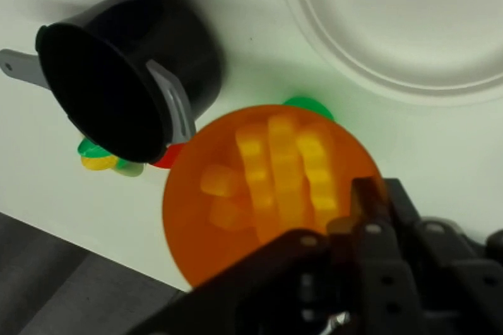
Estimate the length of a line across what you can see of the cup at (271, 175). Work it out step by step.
Physical span ≈ 7.9 cm
Edges: (163, 220), (357, 140)
Span in pixels = √((357 − 163)² + (220 − 140)²) = 210 px
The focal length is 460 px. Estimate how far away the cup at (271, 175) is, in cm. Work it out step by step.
Distance from the camera = focal length × physical span ÷ span in pixels = 460 × 7.9 ÷ 210 = 17.3 cm
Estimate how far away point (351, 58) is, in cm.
31.0
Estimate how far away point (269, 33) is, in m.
0.336
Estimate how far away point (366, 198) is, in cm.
15.0
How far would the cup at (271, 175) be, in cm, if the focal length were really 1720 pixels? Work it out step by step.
Distance from the camera = focal length × physical span ÷ span in pixels = 1720 × 7.9 ÷ 210 = 64.7 cm
